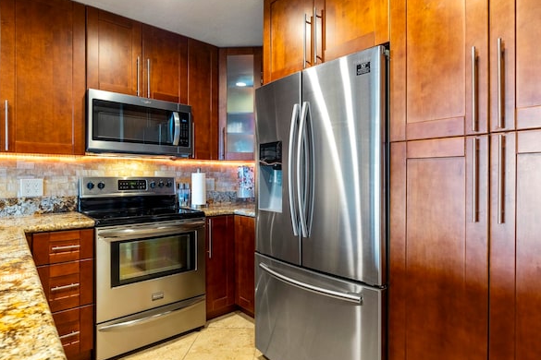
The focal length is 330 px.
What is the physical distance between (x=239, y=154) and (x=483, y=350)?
2.26 metres

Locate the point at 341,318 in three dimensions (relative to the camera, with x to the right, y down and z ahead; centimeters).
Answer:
(34, 67, 156)

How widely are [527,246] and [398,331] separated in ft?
2.10

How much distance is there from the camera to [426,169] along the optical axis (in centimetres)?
134

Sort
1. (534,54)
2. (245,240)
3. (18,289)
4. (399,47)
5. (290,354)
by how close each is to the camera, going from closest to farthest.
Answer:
(18,289)
(534,54)
(399,47)
(290,354)
(245,240)

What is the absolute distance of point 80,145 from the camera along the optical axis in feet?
7.60

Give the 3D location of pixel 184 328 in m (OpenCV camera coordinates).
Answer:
(-0.63, 1.09, 2.42)

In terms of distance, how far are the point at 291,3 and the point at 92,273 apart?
207cm

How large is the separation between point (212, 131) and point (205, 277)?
1256 millimetres

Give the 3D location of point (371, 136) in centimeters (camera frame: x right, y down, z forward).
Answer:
(44, -19, 145)

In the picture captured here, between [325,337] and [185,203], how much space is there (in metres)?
1.80

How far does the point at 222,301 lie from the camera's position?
2.69 m

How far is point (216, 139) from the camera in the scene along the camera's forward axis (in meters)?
2.99

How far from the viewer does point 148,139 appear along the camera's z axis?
2539mm

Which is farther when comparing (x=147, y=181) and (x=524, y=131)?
(x=147, y=181)

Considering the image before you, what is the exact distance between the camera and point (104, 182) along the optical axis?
2593mm

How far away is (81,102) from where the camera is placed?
2321 mm

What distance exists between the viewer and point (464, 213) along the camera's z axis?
123 centimetres

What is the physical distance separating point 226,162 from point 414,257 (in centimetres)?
226

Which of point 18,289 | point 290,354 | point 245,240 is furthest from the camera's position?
point 245,240

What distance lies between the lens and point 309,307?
173cm

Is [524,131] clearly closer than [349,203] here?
Yes

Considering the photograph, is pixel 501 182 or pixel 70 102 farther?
pixel 70 102
